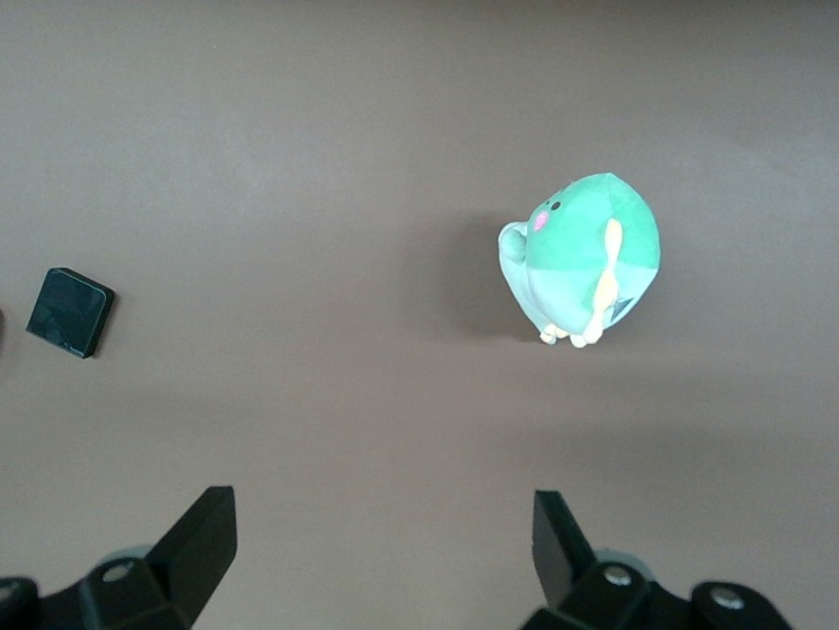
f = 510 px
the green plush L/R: right
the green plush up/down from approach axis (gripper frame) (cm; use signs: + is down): -7.4
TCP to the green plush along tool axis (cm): 22.9
